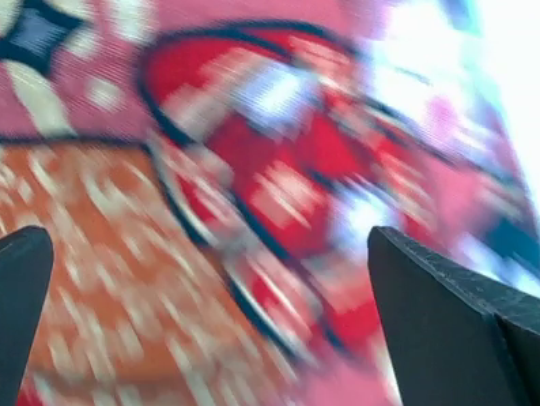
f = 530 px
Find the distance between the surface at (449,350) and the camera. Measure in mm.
101
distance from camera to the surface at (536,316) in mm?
86
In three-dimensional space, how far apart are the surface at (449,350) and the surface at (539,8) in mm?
596
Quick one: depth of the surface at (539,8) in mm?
584
